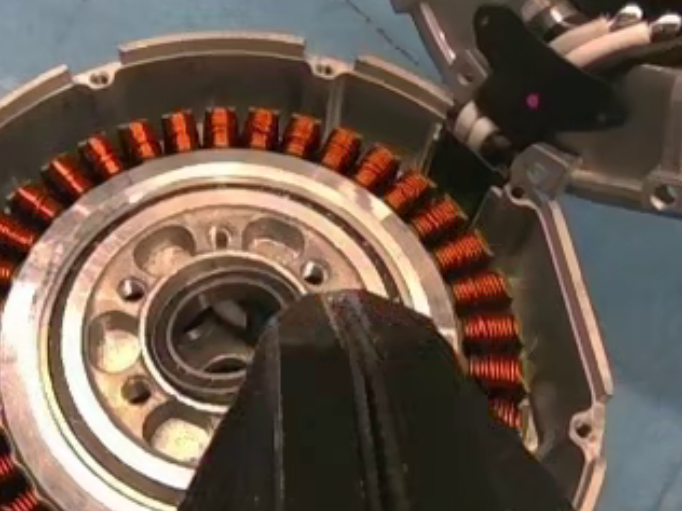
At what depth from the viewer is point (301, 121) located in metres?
0.134

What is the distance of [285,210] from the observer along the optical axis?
122 mm

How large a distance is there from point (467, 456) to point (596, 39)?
0.219 ft

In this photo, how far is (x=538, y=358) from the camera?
0.118m

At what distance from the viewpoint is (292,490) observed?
65mm

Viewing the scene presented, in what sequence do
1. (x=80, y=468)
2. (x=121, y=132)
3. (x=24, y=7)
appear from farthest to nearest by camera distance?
1. (x=24, y=7)
2. (x=121, y=132)
3. (x=80, y=468)

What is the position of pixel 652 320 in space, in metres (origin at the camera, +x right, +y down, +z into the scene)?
(0.053, 0.011, 0.155)

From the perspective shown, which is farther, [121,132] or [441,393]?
[121,132]

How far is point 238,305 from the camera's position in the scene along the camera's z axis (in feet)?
0.395

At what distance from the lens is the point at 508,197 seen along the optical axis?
0.126 m

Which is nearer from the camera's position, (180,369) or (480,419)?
(480,419)

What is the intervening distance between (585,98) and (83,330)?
0.072m

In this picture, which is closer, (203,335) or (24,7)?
(203,335)

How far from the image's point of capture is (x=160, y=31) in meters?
0.175

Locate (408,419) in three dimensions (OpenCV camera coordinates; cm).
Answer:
(0.5, 1.3, 7.0)

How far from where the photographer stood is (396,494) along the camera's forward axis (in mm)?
63

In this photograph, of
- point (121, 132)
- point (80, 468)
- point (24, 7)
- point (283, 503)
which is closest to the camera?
point (283, 503)

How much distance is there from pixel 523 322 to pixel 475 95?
0.107 ft

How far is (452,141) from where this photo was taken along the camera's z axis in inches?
5.12

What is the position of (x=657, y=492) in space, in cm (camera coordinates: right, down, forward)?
(4.8, 3.7, 14.0)

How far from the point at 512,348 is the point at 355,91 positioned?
0.046 m

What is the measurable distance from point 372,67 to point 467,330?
43 mm
